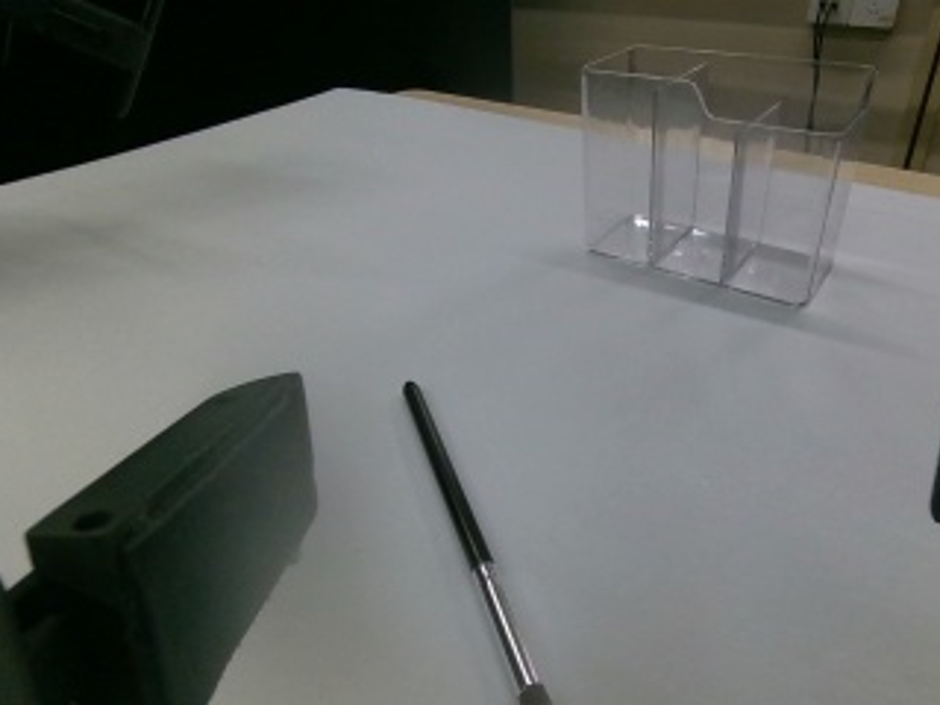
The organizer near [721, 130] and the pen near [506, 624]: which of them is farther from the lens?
organizer

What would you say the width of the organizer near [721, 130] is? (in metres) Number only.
0.127

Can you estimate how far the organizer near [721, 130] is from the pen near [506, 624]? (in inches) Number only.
8.9

